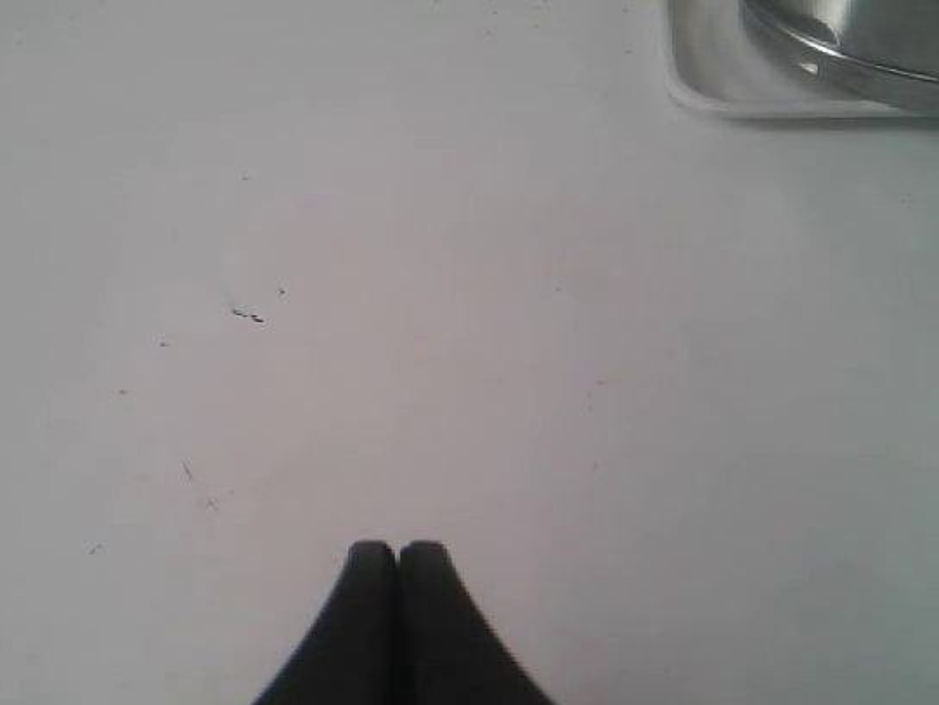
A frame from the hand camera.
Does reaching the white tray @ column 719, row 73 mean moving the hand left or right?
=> right
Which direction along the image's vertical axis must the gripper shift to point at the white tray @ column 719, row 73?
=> up
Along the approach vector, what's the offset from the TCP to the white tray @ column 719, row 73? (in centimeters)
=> 30.9 cm
